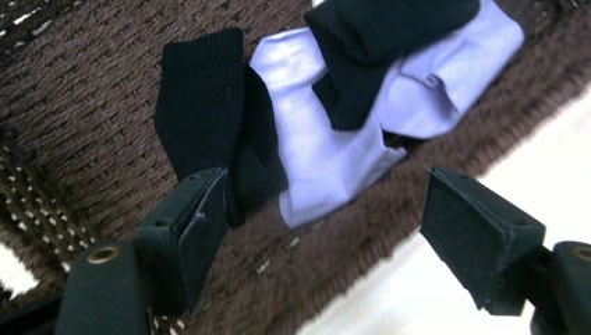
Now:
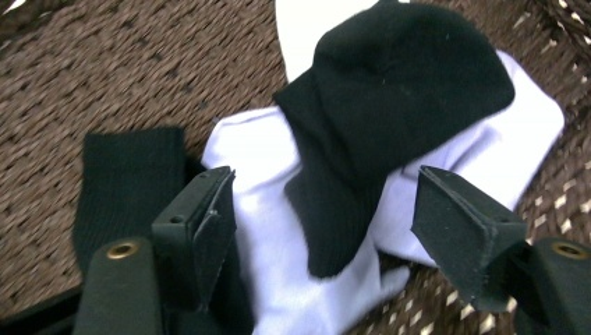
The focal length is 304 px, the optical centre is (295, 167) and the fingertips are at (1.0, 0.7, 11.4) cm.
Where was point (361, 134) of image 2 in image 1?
[371, 29]
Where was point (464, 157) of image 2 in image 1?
[446, 60]
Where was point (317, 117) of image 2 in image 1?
[338, 24]
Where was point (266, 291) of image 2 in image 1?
[297, 167]
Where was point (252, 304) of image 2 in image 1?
[287, 174]
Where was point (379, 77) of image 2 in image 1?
out of view
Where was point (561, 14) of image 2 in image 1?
out of view
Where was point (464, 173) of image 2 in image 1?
[445, 72]
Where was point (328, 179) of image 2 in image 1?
[346, 68]
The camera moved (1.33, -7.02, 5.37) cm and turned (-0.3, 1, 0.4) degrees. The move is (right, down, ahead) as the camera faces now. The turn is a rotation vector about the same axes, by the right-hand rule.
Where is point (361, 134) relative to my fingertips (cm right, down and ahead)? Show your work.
In image 1: (371, 29)
Lens distortion: small
Without the rotation = (371, 29) rotated by (0.3, -1, -0.4) degrees = (365, 27)
Shift in y = 27 − 134 = -107 px
Pixels from centre = 27 − 167 = -140 px
Depth = (focal length × move down − pixels from centre × move ahead) / shift = (304 × (-7.02) − (-140) × 5.37) / (-107) = (-2134.08 − (-751.8)) / (-107) = -1382.28 / (-107) = 12.9 cm
Right of the camera = (x − centre x) × depth / focal length = (361 − 295) × 12.9 / 304 = 2.8 cm
Down from the camera = (y − centre y) × depth / focal length = (134 − 167) × 12.9 / 304 = -1.4 cm
From the fingertips = (right, down, depth) − fingertips = (2.8, -1.4, 12.9) − (1.0, 0.7, 11.4) = (1.8, -2.1, 1.5) cm
Between the fingers? no
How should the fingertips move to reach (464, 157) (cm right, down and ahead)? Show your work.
In image 1: (446, 60)
Lens distortion: small
Without the rotation = (446, 60) rotated by (0.3, -1, -0.4) degrees = (439, 58)
Shift in y = 58 − 157 = -99 px
Pixels from centre = 58 − 167 = -109 px
Depth = (focal length × move down − pixels from centre × move ahead) / shift = (304 × (-7.02) − (-109) × 5.37) / (-99) = (-2134.08 − (-585.33)) / (-99) = -1548.75 / (-99) = 15.6 cm
Right of the camera ≈ 8.8 cm
Down from the camera ≈ -0.6 cm
From the fingertips = (right, down, depth) − fingertips = (8.8, -0.6, 15.6) − (1.0, 0.7, 11.4) = (7.8, -1.3, 4.2) cm
Between the fingers? no
